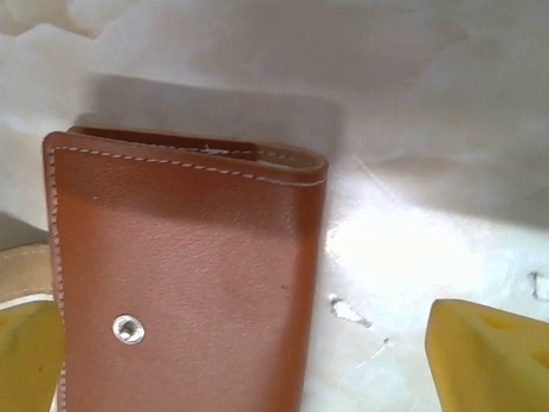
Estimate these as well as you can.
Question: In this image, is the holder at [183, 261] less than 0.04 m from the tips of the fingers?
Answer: Yes.

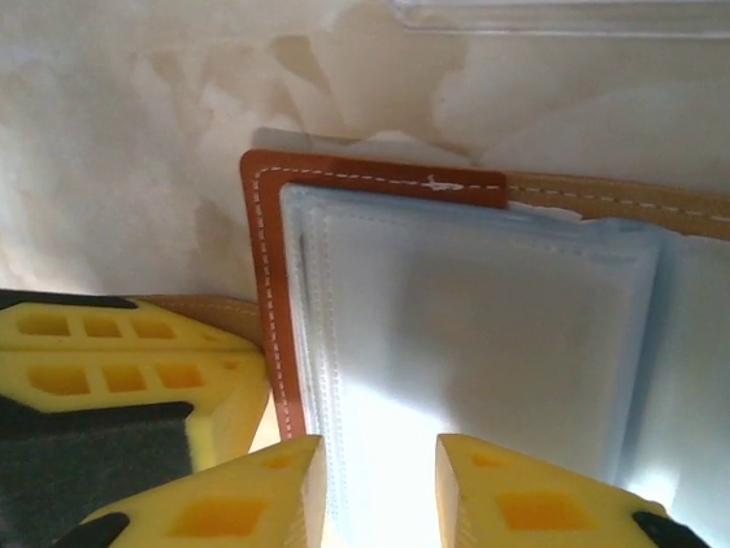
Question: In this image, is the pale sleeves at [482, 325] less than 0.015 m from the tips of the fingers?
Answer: No.

